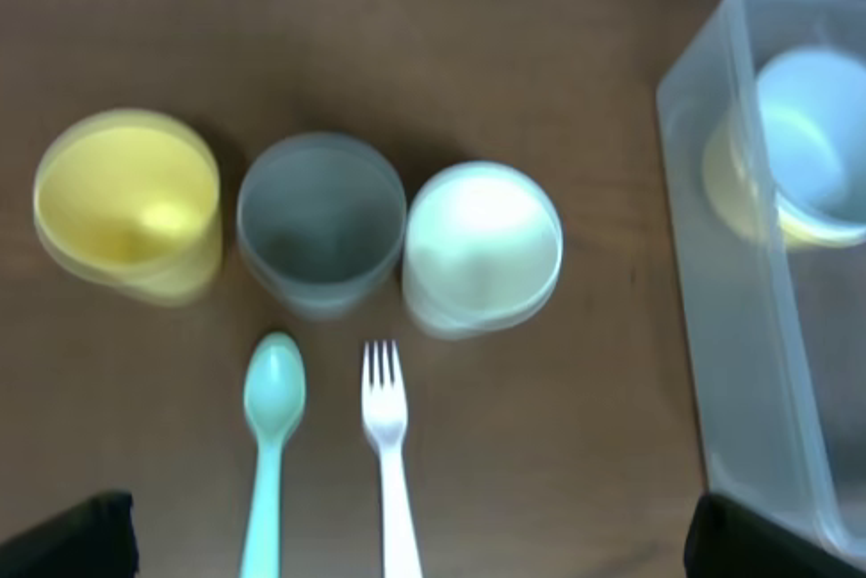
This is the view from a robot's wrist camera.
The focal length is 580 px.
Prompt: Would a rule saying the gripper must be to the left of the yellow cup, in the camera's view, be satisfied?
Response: No.

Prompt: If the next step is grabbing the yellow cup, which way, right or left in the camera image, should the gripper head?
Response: Left.

